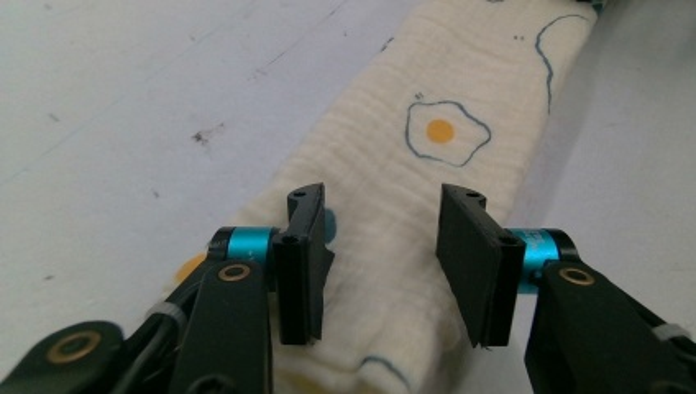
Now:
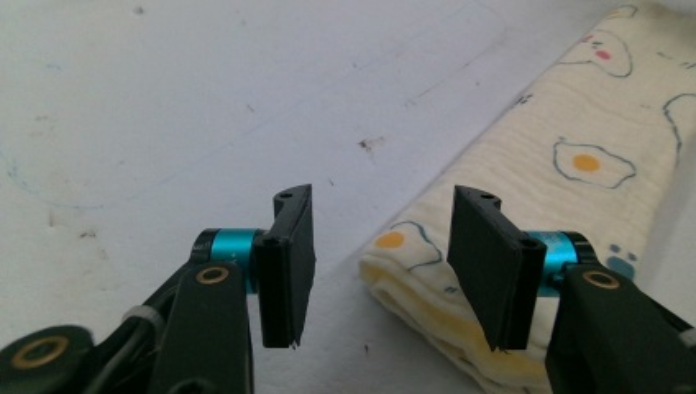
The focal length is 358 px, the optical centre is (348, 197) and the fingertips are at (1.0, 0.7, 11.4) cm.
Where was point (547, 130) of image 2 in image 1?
[403, 86]
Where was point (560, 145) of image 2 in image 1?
[416, 106]
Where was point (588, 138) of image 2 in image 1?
[448, 92]
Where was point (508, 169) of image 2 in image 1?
[354, 150]
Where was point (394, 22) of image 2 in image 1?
out of view
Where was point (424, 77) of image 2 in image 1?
[278, 38]
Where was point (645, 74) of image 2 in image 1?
out of view
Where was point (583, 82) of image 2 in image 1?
[452, 14]
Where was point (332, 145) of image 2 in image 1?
[159, 145]
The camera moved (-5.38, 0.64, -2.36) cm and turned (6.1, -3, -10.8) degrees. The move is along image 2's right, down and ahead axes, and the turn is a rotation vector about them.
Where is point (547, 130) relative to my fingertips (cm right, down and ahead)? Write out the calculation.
Same point in image 1: (403, 86)
Lens distortion: small
Corrected for the turn = (403, 86) rotated by (-6.1, 3, 10.8) degrees = (437, 139)
Parallax in x = 437 - 547 = -110 px
Pixels from centre = 437 - 348 = 89 px
Depth = (focal length * move right - pixels from centre * move ahead) / parallax = (358 * (-5.38) - 89 * (-2.36)) / (-110) = (-1926.04 - (-210.04)) / (-110) = -1716 / (-110) = 15.6 cm
Right of the camera = (x - centre x) * depth / focal length = (547 - 348) * 15.6 / 358 = 8.7 cm
Down from the camera = (y - centre y) * depth / focal length = (130 - 197) * 15.6 / 358 = -2.9 cm
From the fingertips = (right, down, depth) - fingertips = (8.7, -2.9, 15.6) - (1.0, 0.7, 11.4) = (7.7, -3.6, 4.2) cm
Between the fingers? no
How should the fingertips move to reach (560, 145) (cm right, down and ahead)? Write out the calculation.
Same point in image 1: (416, 106)
Lens distortion: small
Corrected for the turn = (416, 106) rotated by (-6.1, 3, 10.8) degrees = (446, 160)
Parallax in x = 446 - 560 = -114 px
Pixels from centre = 446 - 348 = 98 px
Depth = (focal length * move right - pixels from centre * move ahead) / parallax = (358 * (-5.38) - 98 * (-2.36)) / (-114) = (-1926.04 - (-231.28)) / (-114) = -1694.76 / (-114) = 14.9 cm
Right of the camera = (x - centre x) * depth / focal length = (560 - 348) * 14.9 / 358 = 8.8 cm
Down from the camera = (y - centre y) * depth / focal length = (145 - 197) * 14.9 / 358 = -2.2 cm
From the fingertips = (right, down, depth) - fingertips = (8.8, -2.2, 14.9) - (1.0, 0.7, 11.4) = (7.8, -2.9, 3.5) cm
Between the fingers? no
